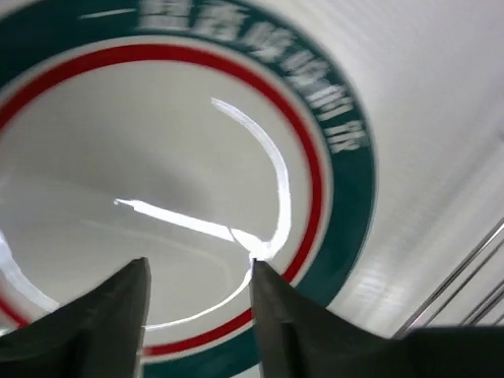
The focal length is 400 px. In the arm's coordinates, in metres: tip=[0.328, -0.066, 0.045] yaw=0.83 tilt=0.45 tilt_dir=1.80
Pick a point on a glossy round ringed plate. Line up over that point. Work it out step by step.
Glossy round ringed plate: pixel (124, 118)
Where the gripper would land: (178, 220)
Error right in the picture ≈ -0.019 m
Error up in the picture ≈ 0.049 m
Picture right, in the arm's axes = (cos(yaw), sin(yaw)) = (cos(0.83), sin(0.83)) = (0.675, 0.738)
Picture up, in the arm's axes = (-sin(yaw), cos(yaw)) = (-0.738, 0.675)
Move = error right × picture right + error up × picture up = -0.019 × (0.675, 0.738) + 0.049 × (-0.738, 0.675) = (-0.049, 0.019) m
Target = tip + move = (0.328, -0.066) + (-0.049, 0.019) = (0.279, -0.047) m
Distance to move = √((-0.049)² + 0.019²) = 0.053 m
Already lined up (within 0.02 m)? 0.053 ≥ 0.02, so no
